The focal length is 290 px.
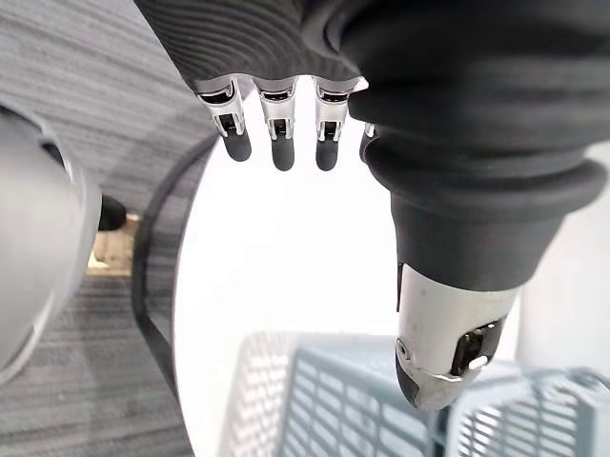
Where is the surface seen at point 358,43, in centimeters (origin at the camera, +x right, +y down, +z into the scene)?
(0.9, -3.7, 5.6)

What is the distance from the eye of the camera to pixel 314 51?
7.9 centimetres

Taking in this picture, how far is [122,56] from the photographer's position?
1.784 feet

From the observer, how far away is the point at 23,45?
46.7 cm

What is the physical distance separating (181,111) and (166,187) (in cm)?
16.1

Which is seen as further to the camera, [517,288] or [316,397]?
[316,397]

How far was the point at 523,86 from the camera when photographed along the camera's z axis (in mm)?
44

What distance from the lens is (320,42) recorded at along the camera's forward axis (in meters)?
0.07

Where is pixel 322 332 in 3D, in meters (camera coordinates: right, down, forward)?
(0.011, 0.120, 0.361)

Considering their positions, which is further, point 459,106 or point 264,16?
point 264,16

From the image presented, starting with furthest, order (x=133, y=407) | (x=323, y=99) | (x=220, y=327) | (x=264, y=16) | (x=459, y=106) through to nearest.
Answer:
(x=133, y=407), (x=220, y=327), (x=323, y=99), (x=264, y=16), (x=459, y=106)

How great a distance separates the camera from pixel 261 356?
31.4 cm

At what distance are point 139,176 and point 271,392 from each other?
1.552ft

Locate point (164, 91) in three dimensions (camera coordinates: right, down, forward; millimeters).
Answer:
(-300, -292, 582)

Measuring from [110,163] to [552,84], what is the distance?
649mm

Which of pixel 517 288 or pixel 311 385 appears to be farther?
pixel 311 385

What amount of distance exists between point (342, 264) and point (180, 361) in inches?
8.35

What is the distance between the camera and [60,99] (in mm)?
494

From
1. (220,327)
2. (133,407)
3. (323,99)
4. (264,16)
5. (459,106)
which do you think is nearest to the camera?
(459,106)

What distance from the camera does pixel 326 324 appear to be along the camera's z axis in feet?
1.19

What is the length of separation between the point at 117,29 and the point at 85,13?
2.07 inches

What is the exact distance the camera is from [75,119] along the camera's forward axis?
506 millimetres

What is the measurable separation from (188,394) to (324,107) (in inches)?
10.89
